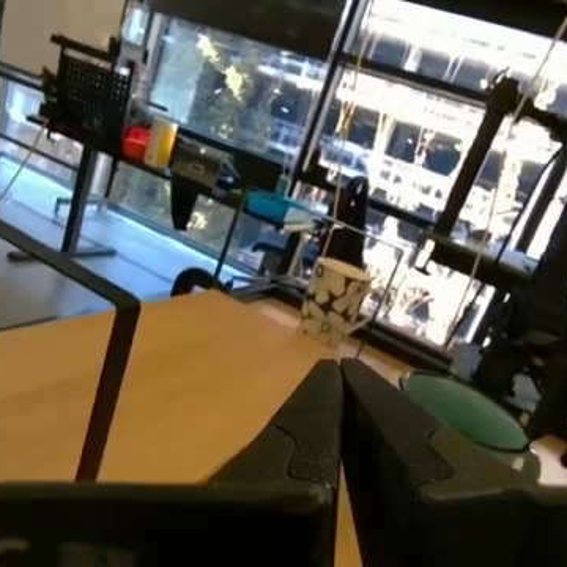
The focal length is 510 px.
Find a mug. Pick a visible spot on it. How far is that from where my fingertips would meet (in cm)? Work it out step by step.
Where the fingertips would meet: pixel (335, 378), depth ≈ 11.0 cm
Mug: pixel (337, 290), depth ≈ 68.6 cm
Ahead = object depth − fingertip depth = 68.6 − 11.0 = 57.6 cm
Right of the fingertips ≈ 5.7 cm
Down from the fingertips ≈ -1.7 cm
Total distance = √(ahead² + right² + down²) = √(57.6² + 5.7² + (-1.7)²) = 57.9 cm
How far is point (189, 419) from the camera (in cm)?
35.9
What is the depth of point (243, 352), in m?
0.49
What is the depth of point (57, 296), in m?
2.48
